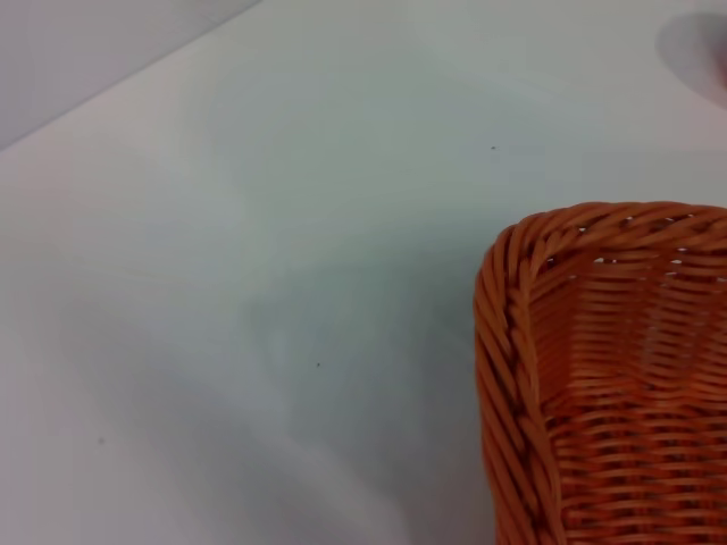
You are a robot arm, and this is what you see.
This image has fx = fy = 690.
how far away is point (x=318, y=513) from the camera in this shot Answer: 0.257 meters
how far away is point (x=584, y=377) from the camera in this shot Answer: 0.284 meters
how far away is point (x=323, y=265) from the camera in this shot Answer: 0.311 meters
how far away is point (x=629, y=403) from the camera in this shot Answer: 0.283 meters
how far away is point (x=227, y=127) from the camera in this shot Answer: 0.348 meters
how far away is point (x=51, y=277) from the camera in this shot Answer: 0.297 meters
